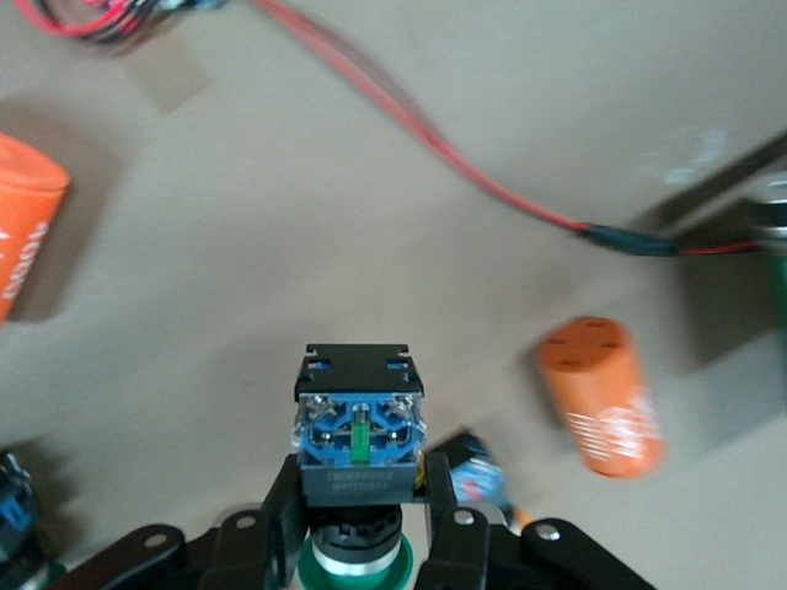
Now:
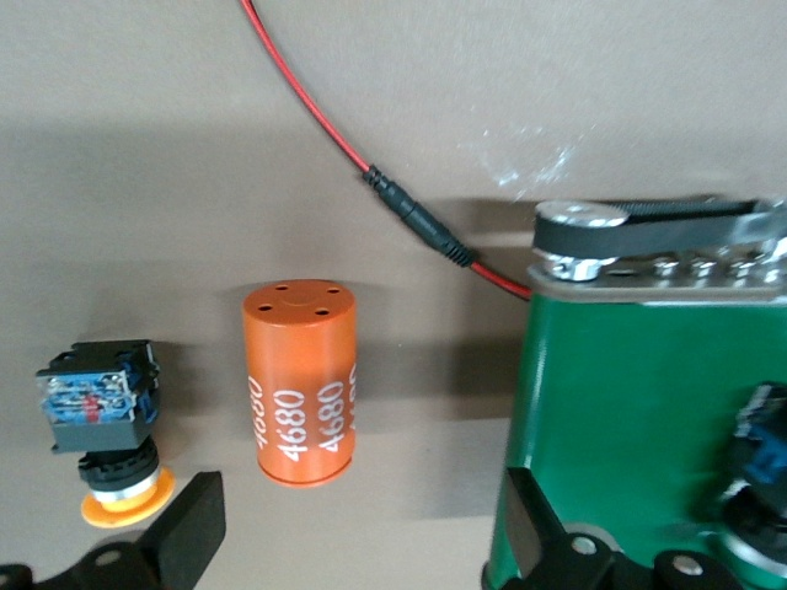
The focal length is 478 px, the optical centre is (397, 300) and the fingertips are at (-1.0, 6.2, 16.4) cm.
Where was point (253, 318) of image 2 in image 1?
[565, 374]
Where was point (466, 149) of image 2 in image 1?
[638, 172]
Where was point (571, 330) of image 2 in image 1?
out of view
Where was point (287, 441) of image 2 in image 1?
[625, 446]
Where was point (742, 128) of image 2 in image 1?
out of view
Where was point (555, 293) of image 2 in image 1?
out of view
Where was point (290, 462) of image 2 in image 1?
[634, 459]
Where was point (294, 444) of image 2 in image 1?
[631, 446]
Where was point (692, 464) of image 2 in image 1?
out of view
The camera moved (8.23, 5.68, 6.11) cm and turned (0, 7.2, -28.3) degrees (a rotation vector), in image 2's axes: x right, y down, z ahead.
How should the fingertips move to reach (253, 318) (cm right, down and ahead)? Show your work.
Match in image 1: (565, 374)
Lens distortion: small
With the camera's turn undone = (565, 374) rotated by (0, -7.2, 28.3) degrees = (450, 426)
Parallax in x = 450 - 253 = 197 px
Pixels from centre = 450 - 397 = 53 px
Depth = (focal length * move right - pixels from centre * move ahead) / parallax = (478 * 8.23 - 53 * 6.11) / 197 = (3933.94 - 323.83) / 197 = 3610.11 / 197 = 18.3 cm
Right of the camera = (x - centre x) * depth / focal length = (253 - 397) * 18.3 / 478 = -5.5 cm
Down from the camera = (y - centre y) * depth / focal length = (318 - 300) * 18.3 / 478 = 0.7 cm
Offset = (right, down, depth) - fingertips = (-5.5, 0.7, 18.3) - (-1.0, 6.2, 16.4) = (-4.5, -5.5, 1.9) cm
Between the fingers? no
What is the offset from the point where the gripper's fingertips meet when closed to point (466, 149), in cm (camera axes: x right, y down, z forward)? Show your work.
Match in image 1: (638, 172)
Lens distortion: small
With the camera's turn undone = (638, 172) rotated by (0, -7.2, 28.3) degrees = (598, 287)
Parallax in y = 287 - 149 = 138 px
Pixels from centre = 287 - 300 = -13 px
Depth = (focal length * move down - pixels from centre * move ahead) / parallax = (478 * 5.68 - (-13) * 6.11) / 138 = (2715.04 - (-79.43)) / 138 = 2794.47 / 138 = 20.2 cm
Right of the camera = (x - centre x) * depth / focal length = (466 - 397) * 20.2 / 478 = 2.9 cm
Down from the camera = (y - centre y) * depth / focal length = (149 - 300) * 20.2 / 478 = -6.4 cm
Offset = (right, down, depth) - fingertips = (2.9, -6.4, 20.2) - (-1.0, 6.2, 16.4) = (3.9, -12.6, 3.8) cm
Between the fingers? no
